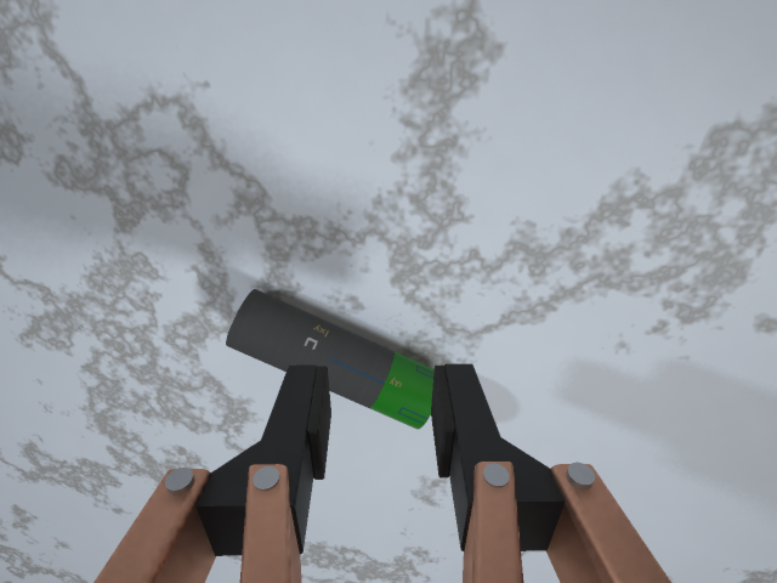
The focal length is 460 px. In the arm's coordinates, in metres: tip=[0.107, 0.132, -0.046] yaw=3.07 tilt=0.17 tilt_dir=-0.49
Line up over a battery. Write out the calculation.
Battery: at (338, 350)
Spot straight below the gripper: (402, 297)
Offset right in the image ≈ -0.018 m
Offset up in the image ≈ -0.012 m
Image right, in the arm's axes = (cos(yaw), sin(yaw)) = (cos(3.07), sin(3.07)) = (-0.997, 0.072)
Image up, in the arm's axes = (-sin(yaw), cos(yaw)) = (-0.072, -0.997)
Move = offset right × image right + offset up × image up = -0.018 × (-0.997, 0.072) + (-0.012) × (-0.072, -0.997) = (0.019, 0.011) m
New position = tip + move = (0.107, 0.132) + (0.019, 0.011) = (0.126, 0.143) m
Distance to move = √(0.019² + 0.011²) = 0.022 m
Lined up before moving (within 0.02 m)? 0.022 ≥ 0.02, so no
